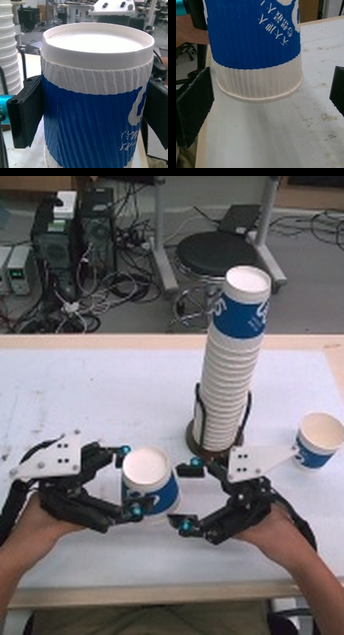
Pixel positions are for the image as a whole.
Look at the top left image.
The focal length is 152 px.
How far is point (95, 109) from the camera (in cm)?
6.9
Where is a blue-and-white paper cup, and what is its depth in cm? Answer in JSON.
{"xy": [97, 101], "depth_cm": 6.8}
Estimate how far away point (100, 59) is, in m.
0.062
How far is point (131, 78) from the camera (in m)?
0.067
